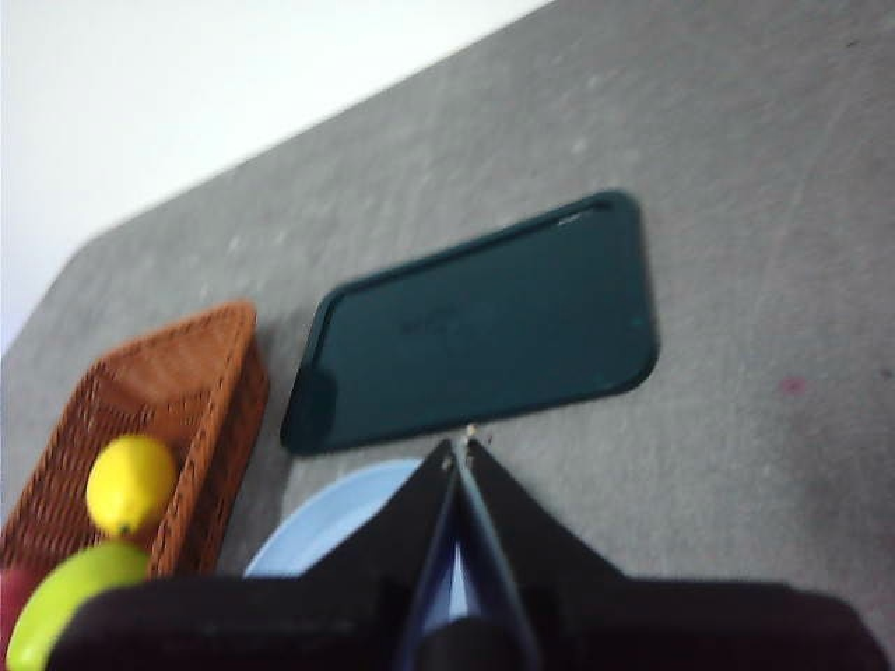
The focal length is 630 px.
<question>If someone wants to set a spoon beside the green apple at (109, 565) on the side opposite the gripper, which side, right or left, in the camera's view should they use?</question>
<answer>left</answer>
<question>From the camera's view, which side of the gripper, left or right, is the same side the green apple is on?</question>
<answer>left</answer>
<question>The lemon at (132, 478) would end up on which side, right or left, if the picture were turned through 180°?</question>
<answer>right</answer>
